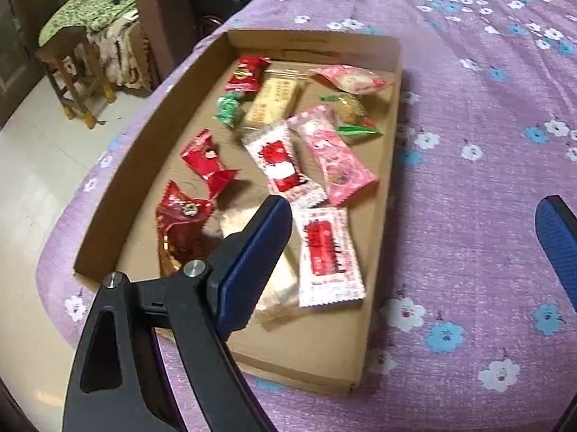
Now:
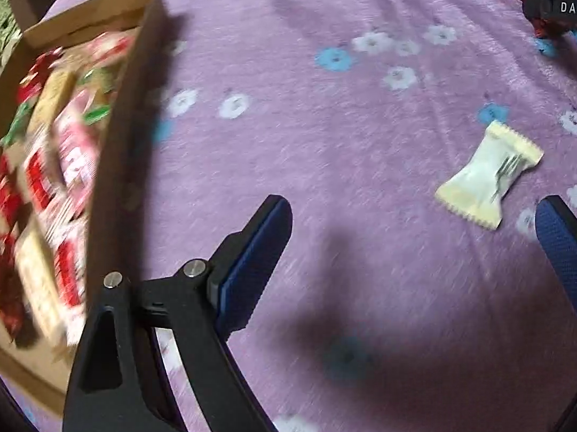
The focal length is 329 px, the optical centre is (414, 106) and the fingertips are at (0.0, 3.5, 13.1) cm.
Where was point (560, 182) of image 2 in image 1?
out of view
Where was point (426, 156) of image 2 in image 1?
out of view
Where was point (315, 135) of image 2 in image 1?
[529, 182]
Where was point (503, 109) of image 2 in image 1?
out of view
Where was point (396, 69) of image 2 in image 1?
[573, 148]
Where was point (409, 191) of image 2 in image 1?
out of view
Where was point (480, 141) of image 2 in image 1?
out of view
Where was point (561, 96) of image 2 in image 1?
out of view
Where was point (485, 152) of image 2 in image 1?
out of view
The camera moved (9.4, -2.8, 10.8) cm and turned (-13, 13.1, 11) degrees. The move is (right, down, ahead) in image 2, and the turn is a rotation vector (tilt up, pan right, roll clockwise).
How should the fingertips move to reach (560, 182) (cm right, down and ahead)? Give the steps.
In image 1: out of view, so can't triangulate
Depth by eye ~ 17.6 cm
Right of the camera ~ 8.5 cm
Down from the camera ~ 4.5 cm
From the fingertips = (right, down, depth) - fingertips = (8.5, 4.5, 17.6) - (0.0, 3.5, 13.1) = (8.5, 1.0, 4.5) cm
Between the fingers? no
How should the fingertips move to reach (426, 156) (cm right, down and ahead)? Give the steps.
In image 1: out of view, so can't triangulate
Depth by eye ~ 17.7 cm
Right of the camera = (x - centre x) * depth / focal length = (426 - 414) * 17.7 / 329 = 0.6 cm
Down from the camera = (y - centre y) * depth / focal length = (156 - 106) * 17.7 / 329 = 2.7 cm
From the fingertips = (right, down, depth) - fingertips = (0.6, 2.7, 17.7) - (0.0, 3.5, 13.1) = (0.6, -0.8, 4.6) cm
Between the fingers? no
